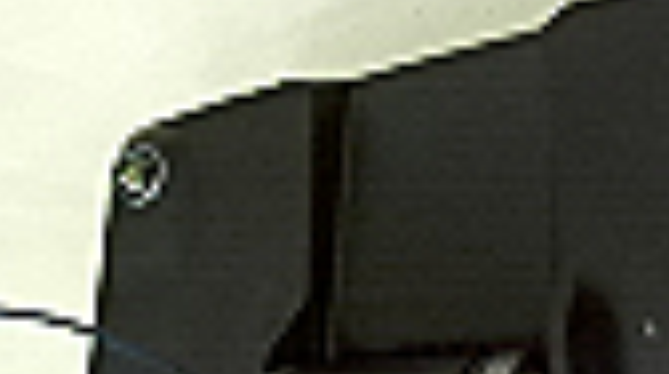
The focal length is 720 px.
As seen in the photo, which lies farther from the camera: the spot at pixel (195, 282) or the spot at pixel (131, 27)?
spot at pixel (131, 27)

Say the depth of the spot at pixel (410, 274). (Unit: centimeters) Just the number.
52.5

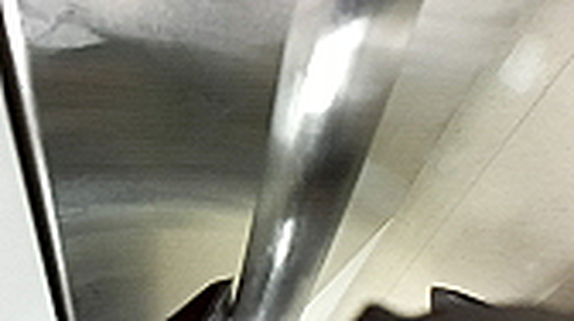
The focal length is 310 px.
As seen in the photo, which lies farther from the camera: the spot at pixel (251, 87) or the spot at pixel (206, 22)?
spot at pixel (251, 87)

Say the depth of the spot at pixel (380, 66). (Unit: centimeters) Just the number.
9.1

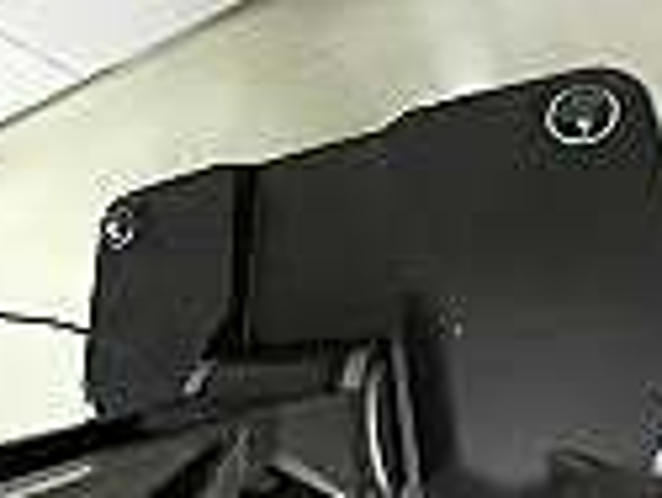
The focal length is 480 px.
As seen in the photo, which lies farther from the camera: the spot at pixel (590, 45) or the spot at pixel (648, 166)?
spot at pixel (590, 45)

Say the depth of the spot at pixel (214, 384). (Unit: centimeters) Just the number.
40.2

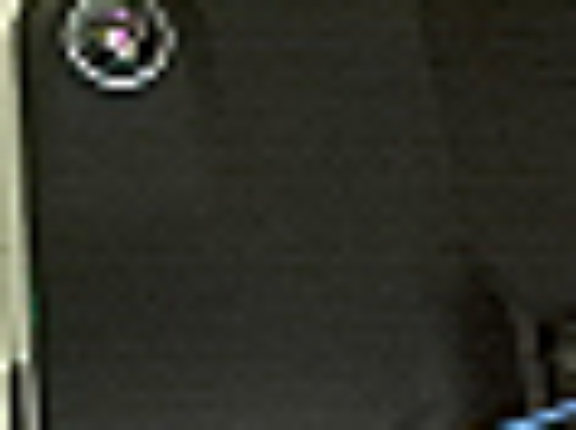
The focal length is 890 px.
Say the depth of the spot at pixel (571, 14). (Unit: centimeters) Just the number.
58.3

